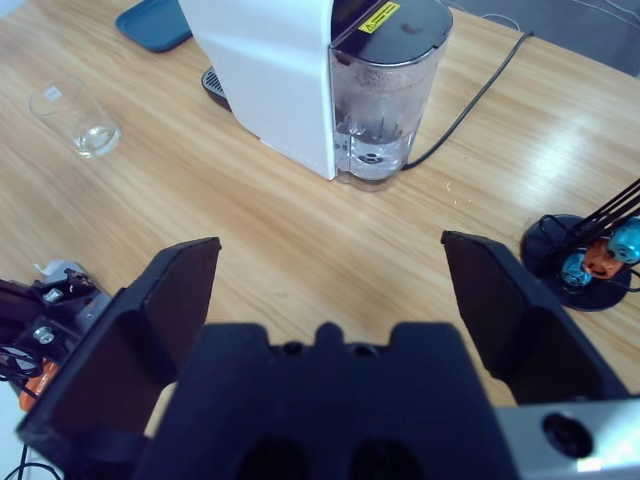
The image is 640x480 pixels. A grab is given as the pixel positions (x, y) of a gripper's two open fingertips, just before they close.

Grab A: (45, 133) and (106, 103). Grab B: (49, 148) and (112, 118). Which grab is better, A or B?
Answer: A

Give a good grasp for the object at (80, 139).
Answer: [[46, 135], [102, 96]]

